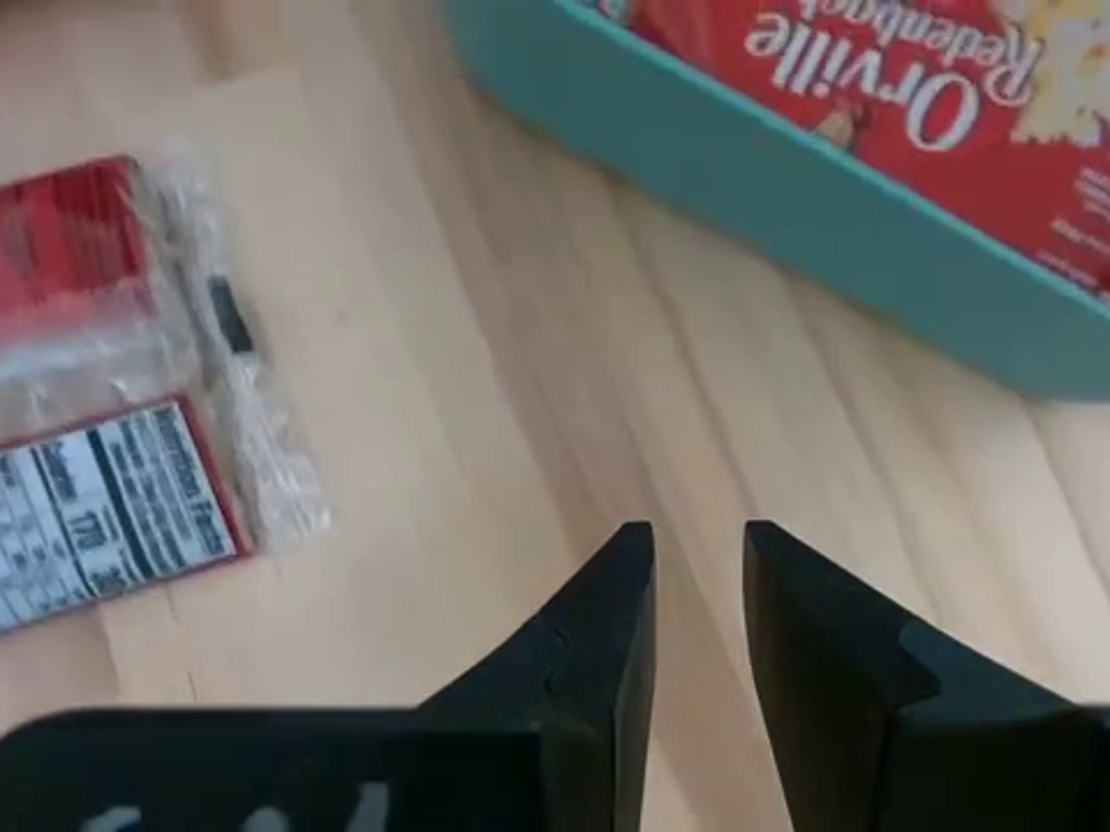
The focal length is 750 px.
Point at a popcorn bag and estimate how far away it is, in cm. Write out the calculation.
Position in the image: (109, 470)
Edge pixels: (5, 185), (117, 596)
Size in the image = sqrt((117 - 5)^2 + (596 - 185)^2) = 426 px
True size: about 10.0 cm
Distance = focal length * true size / size in the image = 750 * 10.0 / 426 = 17.6 cm
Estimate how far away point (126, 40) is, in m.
0.19
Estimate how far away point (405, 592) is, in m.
0.20
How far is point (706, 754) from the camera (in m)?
0.20
